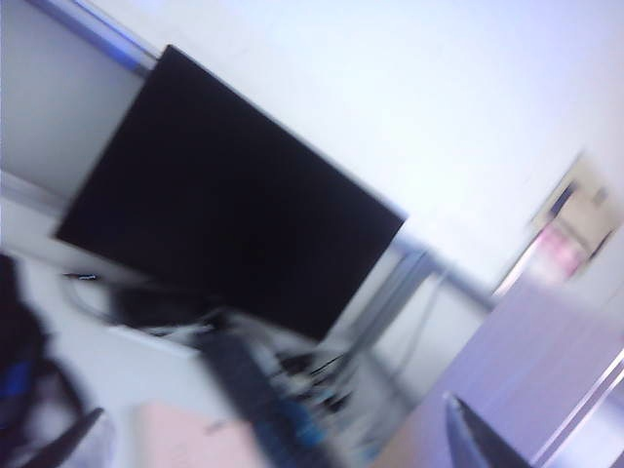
* **nearest pick (the spot at pixel (391, 285), the spot at pixel (342, 186)):** The spot at pixel (342, 186).
* **nearest pick (the spot at pixel (466, 395), the spot at pixel (562, 229)):** The spot at pixel (466, 395).
* **nearest pick (the spot at pixel (487, 342), the spot at pixel (607, 78)):** The spot at pixel (487, 342).
* **the spot at pixel (605, 401) depth (from camera):** 68.9cm.
* **Euclidean distance the spot at pixel (391, 285) to the spot at pixel (607, 78):** 78.5cm.
